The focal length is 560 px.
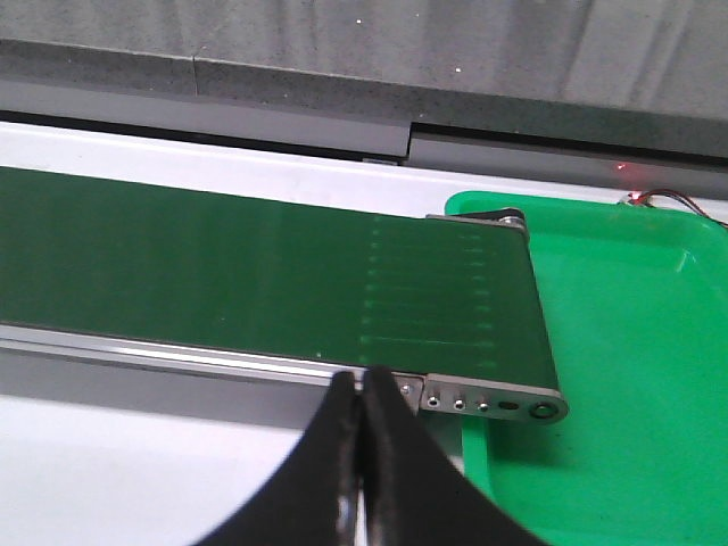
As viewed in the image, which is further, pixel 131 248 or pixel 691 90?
pixel 691 90

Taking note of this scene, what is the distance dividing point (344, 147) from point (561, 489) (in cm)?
38.8

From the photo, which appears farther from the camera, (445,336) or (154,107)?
(154,107)

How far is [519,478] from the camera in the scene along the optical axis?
34.3 cm

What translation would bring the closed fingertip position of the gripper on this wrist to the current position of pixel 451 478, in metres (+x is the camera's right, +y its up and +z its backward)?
(0.009, 0.003, 0.041)

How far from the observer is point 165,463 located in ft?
1.092

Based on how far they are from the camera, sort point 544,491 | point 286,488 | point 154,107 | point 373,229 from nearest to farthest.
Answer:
point 286,488 < point 544,491 < point 373,229 < point 154,107

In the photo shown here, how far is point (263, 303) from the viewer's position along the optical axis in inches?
13.58

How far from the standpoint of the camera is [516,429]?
14.56 inches

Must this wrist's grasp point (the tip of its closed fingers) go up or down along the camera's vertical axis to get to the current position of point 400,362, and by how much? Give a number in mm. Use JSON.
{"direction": "down", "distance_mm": 27}

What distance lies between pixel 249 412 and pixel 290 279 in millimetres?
90

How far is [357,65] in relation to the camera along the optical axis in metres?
0.561

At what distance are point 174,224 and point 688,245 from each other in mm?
452

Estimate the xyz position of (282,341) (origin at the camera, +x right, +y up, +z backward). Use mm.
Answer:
(-45, -47, -323)

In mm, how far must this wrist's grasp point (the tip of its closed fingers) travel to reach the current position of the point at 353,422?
28

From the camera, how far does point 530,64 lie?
603mm

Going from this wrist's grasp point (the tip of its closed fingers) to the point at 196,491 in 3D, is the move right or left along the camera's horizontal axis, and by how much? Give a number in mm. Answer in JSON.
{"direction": "left", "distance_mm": 96}

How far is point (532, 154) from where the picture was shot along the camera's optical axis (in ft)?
1.923

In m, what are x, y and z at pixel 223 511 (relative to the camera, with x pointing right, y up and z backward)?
(-0.076, -0.140, -0.315)

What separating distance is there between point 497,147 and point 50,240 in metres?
0.420

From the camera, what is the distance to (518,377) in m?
0.318

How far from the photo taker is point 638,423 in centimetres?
38.0

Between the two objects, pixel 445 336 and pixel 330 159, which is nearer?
pixel 445 336

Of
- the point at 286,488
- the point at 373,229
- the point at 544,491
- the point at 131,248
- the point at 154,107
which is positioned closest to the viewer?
the point at 286,488

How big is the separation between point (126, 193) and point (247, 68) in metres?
0.190

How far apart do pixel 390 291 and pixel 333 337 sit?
2.15 inches

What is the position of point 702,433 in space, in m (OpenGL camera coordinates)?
(0.229, -0.116, -0.378)
